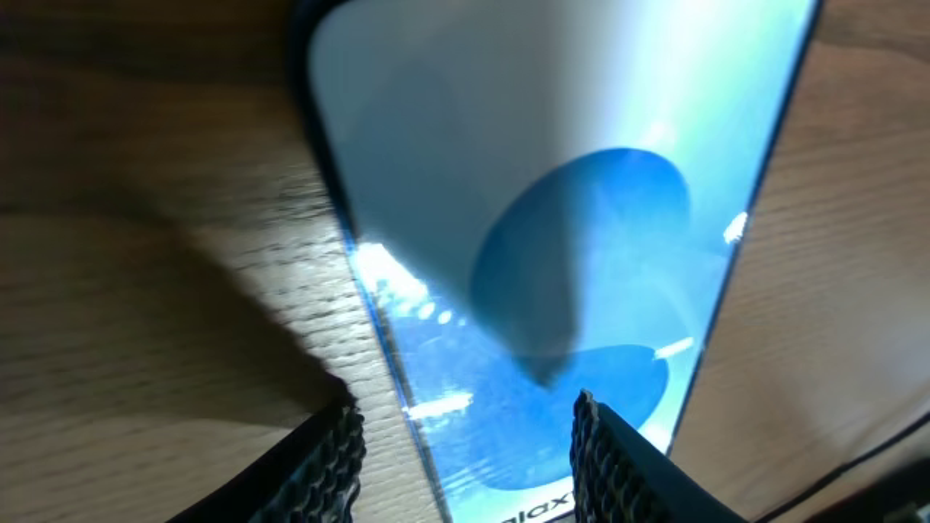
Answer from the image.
Pointing the fingers straight at the phone calls for a shift of 1.1 centimetres to the right and 6.0 centimetres up.
